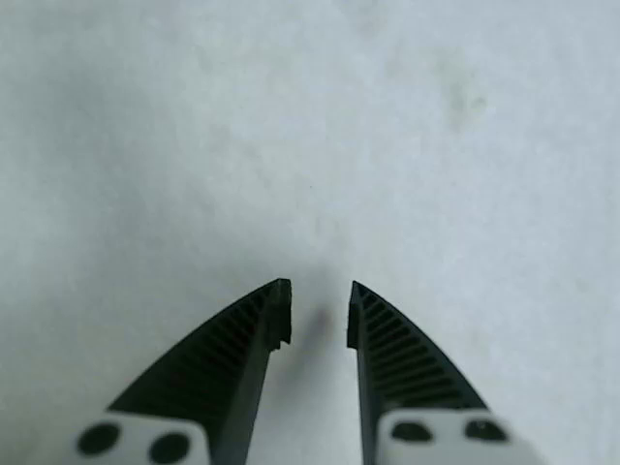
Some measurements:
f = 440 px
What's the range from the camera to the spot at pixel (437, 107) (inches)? ~5.6 inches.
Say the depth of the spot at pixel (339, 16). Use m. ~0.145 metres.
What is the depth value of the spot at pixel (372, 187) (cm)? ~14.0 centimetres.
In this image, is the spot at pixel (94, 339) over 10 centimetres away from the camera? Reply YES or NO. YES.
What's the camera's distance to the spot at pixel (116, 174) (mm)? ~141 millimetres.
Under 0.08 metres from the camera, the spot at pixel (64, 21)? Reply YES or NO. NO.
